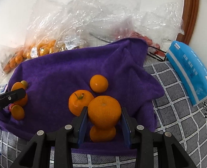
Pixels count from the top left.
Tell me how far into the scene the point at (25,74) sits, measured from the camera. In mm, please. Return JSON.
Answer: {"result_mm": 215}
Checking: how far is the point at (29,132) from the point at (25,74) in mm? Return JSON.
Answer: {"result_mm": 178}
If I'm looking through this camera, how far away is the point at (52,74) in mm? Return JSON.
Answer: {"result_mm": 214}
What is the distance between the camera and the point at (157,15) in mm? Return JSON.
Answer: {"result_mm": 230}
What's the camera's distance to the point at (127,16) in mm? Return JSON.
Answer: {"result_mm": 165}
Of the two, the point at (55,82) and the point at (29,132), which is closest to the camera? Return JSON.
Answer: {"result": "point at (29,132)"}
